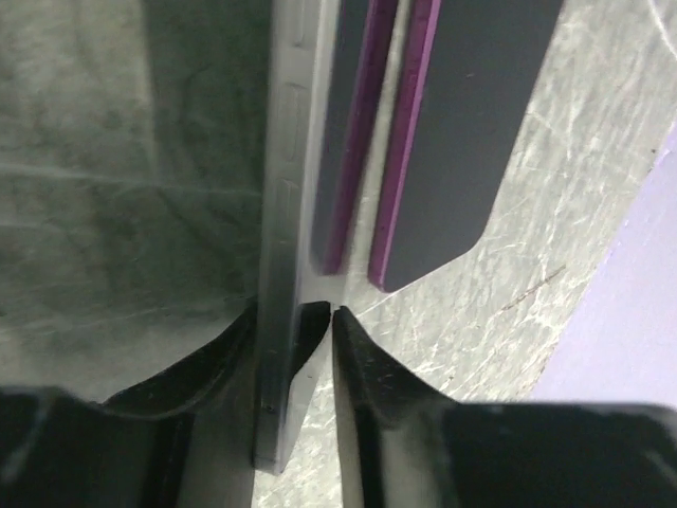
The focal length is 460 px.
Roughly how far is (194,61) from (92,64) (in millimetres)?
20

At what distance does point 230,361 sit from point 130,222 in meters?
0.04

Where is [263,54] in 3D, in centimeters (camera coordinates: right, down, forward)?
(-1.7, -4.6, 10.4)

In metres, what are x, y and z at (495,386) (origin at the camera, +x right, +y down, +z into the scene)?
(0.156, 0.133, 0.460)

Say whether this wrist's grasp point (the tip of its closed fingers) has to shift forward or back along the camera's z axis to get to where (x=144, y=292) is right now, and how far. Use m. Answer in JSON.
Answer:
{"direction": "back", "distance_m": 0.034}

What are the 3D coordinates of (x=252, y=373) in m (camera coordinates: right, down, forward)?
(-0.021, 0.029, 0.111)

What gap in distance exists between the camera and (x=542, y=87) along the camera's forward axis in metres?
0.20

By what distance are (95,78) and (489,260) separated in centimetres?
23.0

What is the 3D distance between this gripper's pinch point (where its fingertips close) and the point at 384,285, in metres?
0.05

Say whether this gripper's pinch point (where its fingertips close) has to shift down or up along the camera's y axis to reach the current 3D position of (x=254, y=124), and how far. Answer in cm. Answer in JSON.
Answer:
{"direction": "up", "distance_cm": 5.0}

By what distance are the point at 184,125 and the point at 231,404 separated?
60 mm

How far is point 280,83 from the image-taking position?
84mm

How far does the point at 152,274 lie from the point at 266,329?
0.107 ft

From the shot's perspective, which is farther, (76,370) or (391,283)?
(391,283)

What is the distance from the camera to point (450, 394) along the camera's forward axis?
1.169ft

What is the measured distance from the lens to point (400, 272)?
18.7cm

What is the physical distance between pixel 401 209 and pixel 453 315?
132 mm

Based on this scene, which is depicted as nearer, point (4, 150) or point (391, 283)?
point (4, 150)

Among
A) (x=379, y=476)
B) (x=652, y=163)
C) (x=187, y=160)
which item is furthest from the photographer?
(x=652, y=163)

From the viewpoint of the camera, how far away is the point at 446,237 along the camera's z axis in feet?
0.65

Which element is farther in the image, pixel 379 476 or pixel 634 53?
pixel 634 53

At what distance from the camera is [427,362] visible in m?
0.29

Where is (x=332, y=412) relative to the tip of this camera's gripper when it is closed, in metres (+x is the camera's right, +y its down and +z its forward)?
(0.009, 0.061, 0.080)

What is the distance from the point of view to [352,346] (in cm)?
10.1

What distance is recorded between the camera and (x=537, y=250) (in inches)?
12.67

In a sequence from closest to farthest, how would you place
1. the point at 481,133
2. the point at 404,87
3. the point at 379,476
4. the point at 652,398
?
the point at 379,476, the point at 404,87, the point at 481,133, the point at 652,398

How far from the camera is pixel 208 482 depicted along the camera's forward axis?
2.79 inches
